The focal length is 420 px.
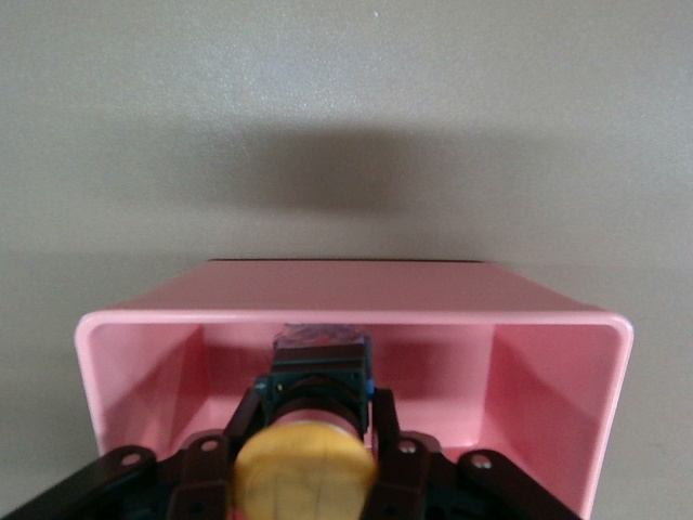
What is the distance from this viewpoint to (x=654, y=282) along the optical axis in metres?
0.187

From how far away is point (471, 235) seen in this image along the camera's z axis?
0.580 ft

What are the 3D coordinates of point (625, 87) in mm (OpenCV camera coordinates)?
(109, -69, 163)

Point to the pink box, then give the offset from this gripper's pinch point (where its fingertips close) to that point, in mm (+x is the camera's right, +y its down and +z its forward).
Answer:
(563,368), offset (83, -24, -24)

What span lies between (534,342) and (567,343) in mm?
21

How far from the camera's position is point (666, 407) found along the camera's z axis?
0.206 meters

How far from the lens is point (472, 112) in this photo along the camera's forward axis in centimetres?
16.3

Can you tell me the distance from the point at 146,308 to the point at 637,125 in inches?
7.52

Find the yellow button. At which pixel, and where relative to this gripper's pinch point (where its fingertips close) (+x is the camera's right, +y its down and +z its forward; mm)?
[304, 470], offset (0, -8, -61)

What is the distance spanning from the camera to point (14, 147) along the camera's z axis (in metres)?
0.159

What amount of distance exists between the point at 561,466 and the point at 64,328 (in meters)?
0.203

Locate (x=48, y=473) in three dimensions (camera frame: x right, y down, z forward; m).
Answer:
(-0.145, 0.102, 0.200)

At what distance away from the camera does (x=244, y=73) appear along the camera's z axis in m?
0.156

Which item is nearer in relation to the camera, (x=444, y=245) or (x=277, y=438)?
(x=277, y=438)

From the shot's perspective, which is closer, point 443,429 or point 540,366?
point 540,366

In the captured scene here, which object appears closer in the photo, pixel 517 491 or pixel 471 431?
pixel 517 491

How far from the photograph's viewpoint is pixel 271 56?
0.155 meters

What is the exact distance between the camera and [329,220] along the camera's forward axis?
172 mm

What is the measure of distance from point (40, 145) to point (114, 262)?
0.051 metres
